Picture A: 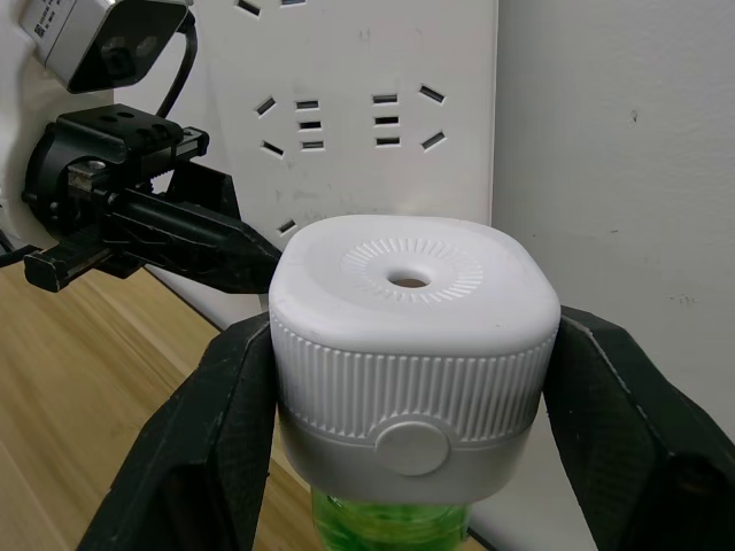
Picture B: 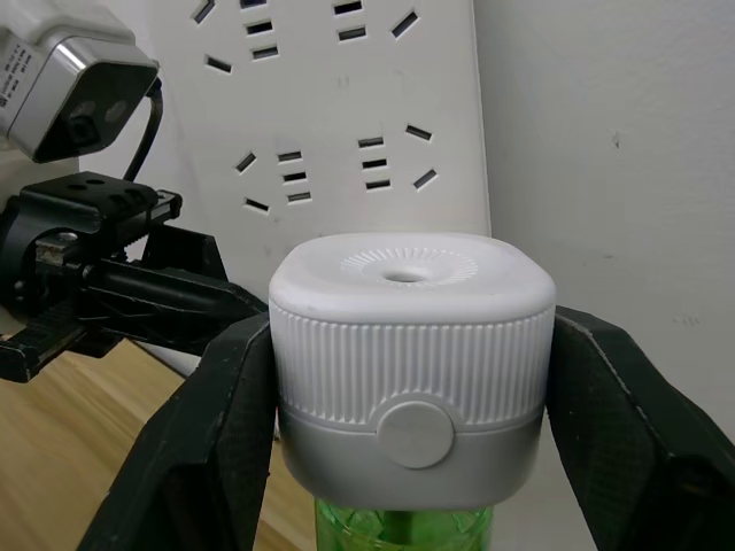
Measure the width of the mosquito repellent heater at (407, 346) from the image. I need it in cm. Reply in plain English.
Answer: Looks like 5.0 cm.
